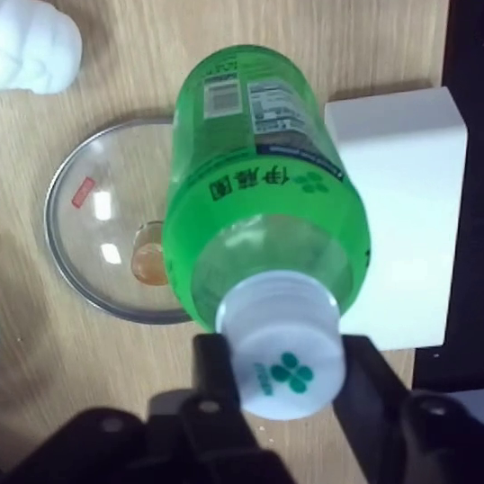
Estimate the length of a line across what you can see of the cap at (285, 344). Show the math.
Physical size ~ 3.9 cm
Edge pixels: (262, 272), (309, 415)
Apparent size = sqrt((309 - 262)**2 + (415 - 272)**2) = 151 px
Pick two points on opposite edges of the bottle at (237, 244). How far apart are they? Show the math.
Physical size ~ 6.1 cm
Edge pixels: (168, 276), (356, 191)
Apparent size = sqrt((356 - 168)**2 + (276 - 191)**2) = 206 px
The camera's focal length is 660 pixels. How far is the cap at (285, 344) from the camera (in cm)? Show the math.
Distance from the camera = focal length * physical size / apparent size = 660 * 3.9 / 151 = 17.0 cm
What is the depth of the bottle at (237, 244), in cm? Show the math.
Distance from the camera = focal length * physical size / apparent size = 660 * 6.1 / 206 = 19.5 cm
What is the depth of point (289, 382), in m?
0.16
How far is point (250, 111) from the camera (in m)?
0.22
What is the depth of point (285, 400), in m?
0.16
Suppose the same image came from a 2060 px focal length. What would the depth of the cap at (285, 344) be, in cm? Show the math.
Distance from the camera = focal length * physical size / apparent size = 2060 * 3.9 / 151 = 53.2 cm
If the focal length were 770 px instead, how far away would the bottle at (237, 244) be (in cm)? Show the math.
Distance from the camera = focal length * physical size / apparent size = 770 * 6.1 / 206 = 22.8 cm
